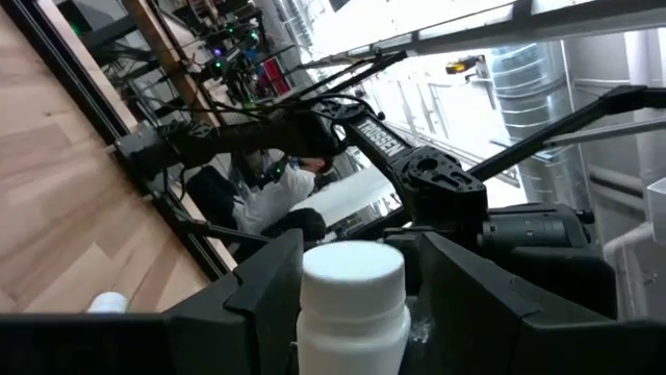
Compute the x-y correction (gripper frame, no approach) needed to point the gripper at the white bottle at pixel (349, 302). Give it in mm.
Answer:
6 to the left, 11 down
Can you tell how far the white bottle at pixel (349, 302) is from the camera, in mm? Leave out the unit.
Answer:
101
